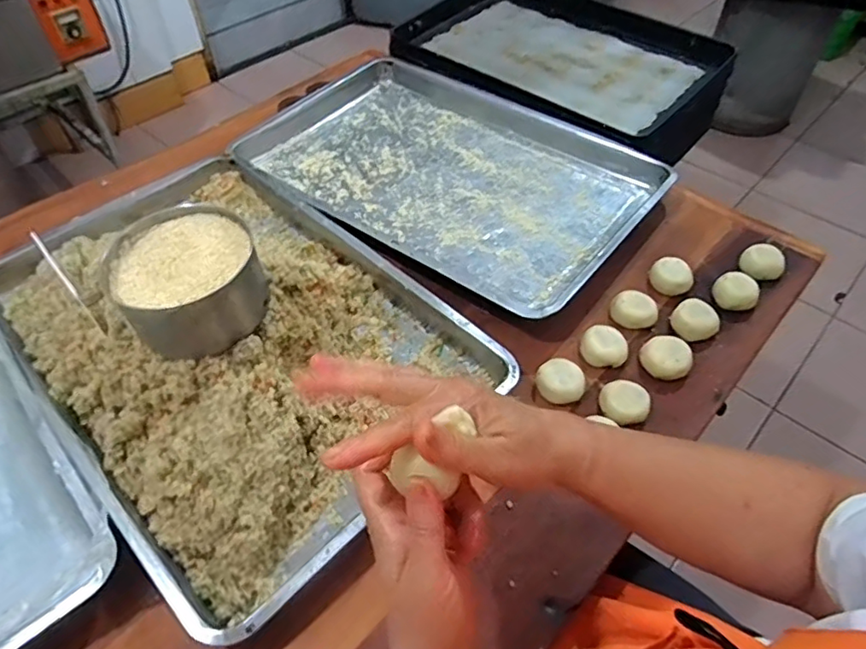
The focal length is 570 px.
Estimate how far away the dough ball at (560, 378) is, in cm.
64.6
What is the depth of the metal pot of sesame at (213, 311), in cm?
57.0
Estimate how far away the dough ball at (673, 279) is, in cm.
75.0
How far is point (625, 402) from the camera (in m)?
0.618
